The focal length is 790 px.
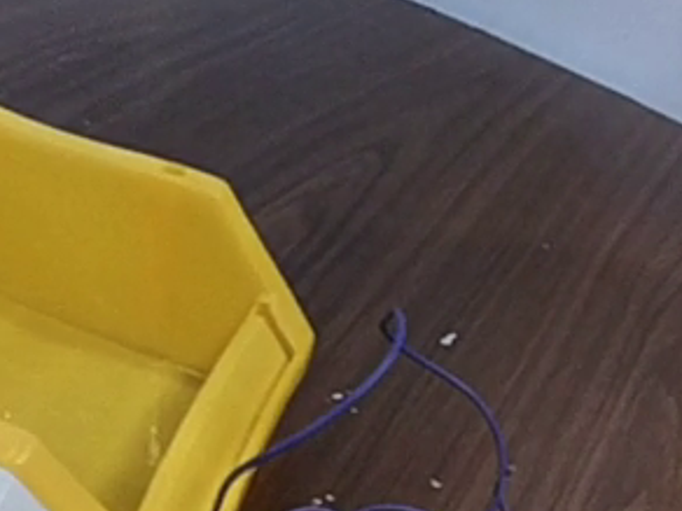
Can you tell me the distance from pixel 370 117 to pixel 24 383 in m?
0.273

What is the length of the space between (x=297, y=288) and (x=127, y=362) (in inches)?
3.32

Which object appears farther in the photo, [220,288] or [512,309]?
[512,309]

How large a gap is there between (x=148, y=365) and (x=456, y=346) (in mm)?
126

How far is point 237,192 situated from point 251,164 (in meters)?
0.027

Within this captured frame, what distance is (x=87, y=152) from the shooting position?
245 millimetres

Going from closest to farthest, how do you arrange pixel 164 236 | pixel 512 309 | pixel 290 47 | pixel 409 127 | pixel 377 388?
1. pixel 164 236
2. pixel 377 388
3. pixel 512 309
4. pixel 409 127
5. pixel 290 47

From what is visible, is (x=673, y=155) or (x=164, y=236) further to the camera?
(x=673, y=155)

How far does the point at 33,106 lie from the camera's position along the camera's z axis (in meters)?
0.408

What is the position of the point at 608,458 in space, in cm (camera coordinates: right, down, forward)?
(10.3, 8.0, 28.7)

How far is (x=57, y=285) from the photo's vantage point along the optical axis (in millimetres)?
279

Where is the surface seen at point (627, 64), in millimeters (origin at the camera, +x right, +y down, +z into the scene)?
(244, -169, 638)

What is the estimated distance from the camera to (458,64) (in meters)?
0.567

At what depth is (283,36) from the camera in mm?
539

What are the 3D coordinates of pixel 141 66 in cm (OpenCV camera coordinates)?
(-12.4, -11.3, 46.4)

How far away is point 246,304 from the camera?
0.259 meters

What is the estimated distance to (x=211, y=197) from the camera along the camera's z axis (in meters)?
0.241

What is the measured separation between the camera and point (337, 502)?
0.253 metres

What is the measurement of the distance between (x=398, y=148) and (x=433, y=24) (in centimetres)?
22.0

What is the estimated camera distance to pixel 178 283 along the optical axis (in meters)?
0.262

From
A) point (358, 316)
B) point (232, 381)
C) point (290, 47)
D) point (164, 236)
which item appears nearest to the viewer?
point (232, 381)

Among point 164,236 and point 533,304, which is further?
point 533,304

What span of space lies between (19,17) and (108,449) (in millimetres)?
354
